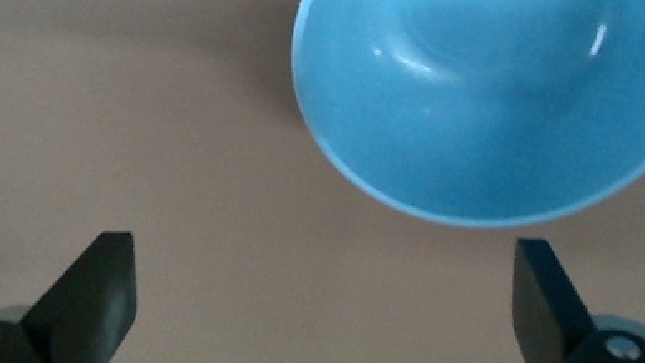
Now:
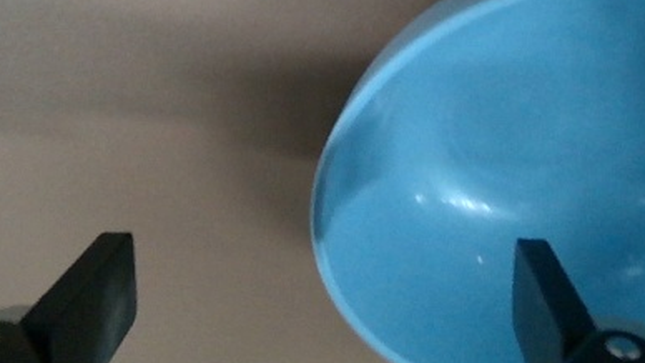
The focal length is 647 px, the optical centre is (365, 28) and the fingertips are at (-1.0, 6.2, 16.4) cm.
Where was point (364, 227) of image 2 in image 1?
[334, 75]
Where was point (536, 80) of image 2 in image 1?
out of view
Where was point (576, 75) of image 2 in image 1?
out of view
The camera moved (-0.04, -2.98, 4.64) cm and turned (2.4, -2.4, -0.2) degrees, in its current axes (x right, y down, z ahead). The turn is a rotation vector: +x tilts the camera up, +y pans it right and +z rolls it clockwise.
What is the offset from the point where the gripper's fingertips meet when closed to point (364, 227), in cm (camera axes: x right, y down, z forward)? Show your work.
In image 1: (334, 75)
Lens distortion: small
Corrected for the turn = (334, 75) rotated by (-2.4, 2.4, 0.2) degrees = (361, 102)
Disparity in y = 102 - 227 = -125 px
Pixels from centre = 102 - 28 = 74 px
Depth = (focal length * move down - pixels from centre * move ahead) / disparity = (647 * (-2.98) - 74 * 4.64) / (-125) = (-1928.06 - 343.36) / (-125) = -2271.42 / (-125) = 18.2 cm
Right of the camera = (x - centre x) * depth / focal length = (364 - 365) * 18.2 / 647 = 0.0 cm
Down from the camera = (y - centre y) * depth / focal length = (227 - 28) * 18.2 / 647 = 5.6 cm
Offset = (right, down, depth) - fingertips = (0.0, 5.6, 18.2) - (-1.0, 6.2, 16.4) = (1.0, -0.6, 1.8) cm
Between the fingers? no
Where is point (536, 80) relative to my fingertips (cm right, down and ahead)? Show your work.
In image 1: out of view, so can't triangulate
Depth ~ 19.6 cm
Right of the camera = (x - centre x) * depth / focal length = (536 - 365) * 19.6 / 647 = 5.2 cm
Down from the camera = (y - centre y) * depth / focal length = (80 - 28) * 19.6 / 647 = 1.6 cm
Offset = (right, down, depth) - fingertips = (5.2, 1.6, 19.6) - (-1.0, 6.2, 16.4) = (6.2, -4.6, 3.2) cm
Between the fingers? no
